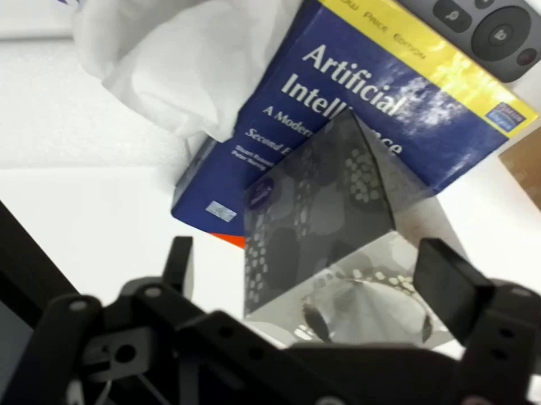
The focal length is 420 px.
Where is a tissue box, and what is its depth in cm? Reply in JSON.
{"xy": [342, 208], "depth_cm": 23.0}
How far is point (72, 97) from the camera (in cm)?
34.0
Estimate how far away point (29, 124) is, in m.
0.358
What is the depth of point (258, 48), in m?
0.258
